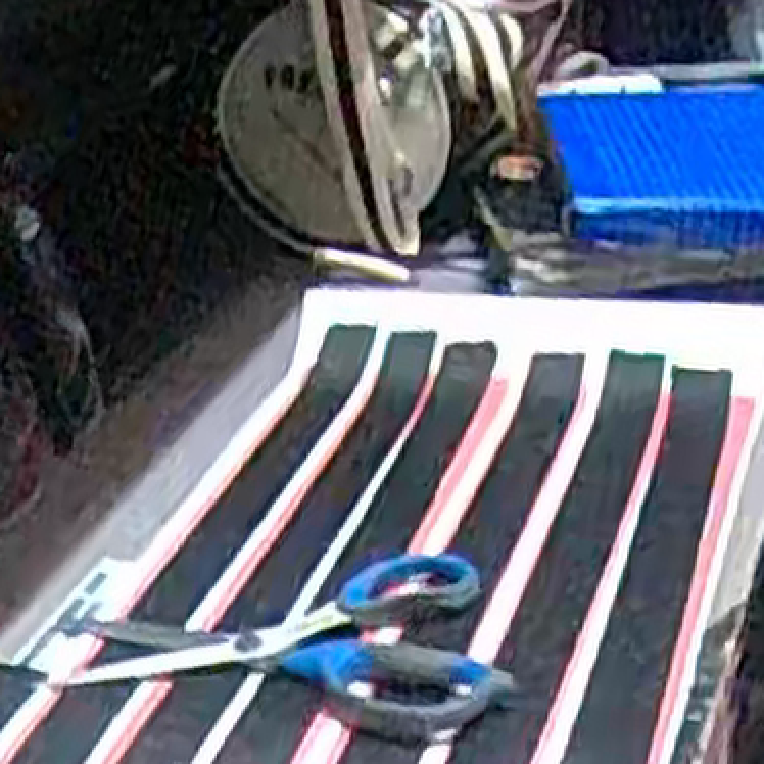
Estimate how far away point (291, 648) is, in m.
0.542
